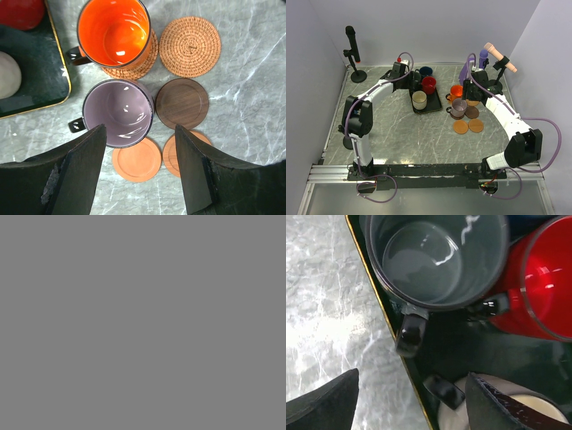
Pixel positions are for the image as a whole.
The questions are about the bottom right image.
**How far apart sideways are the gripper tips and the dark grey-green cup at (435, 245), and in what direction?**
Right 0.017 meters.

**Test item: indicate whether the black tray at (537, 365) is located left or right of the gripper.**
Right.

**Fingertips: closer than 0.39 meters to the red cup at (567, 274)? Write 1 for yes and 0 for no.**
1

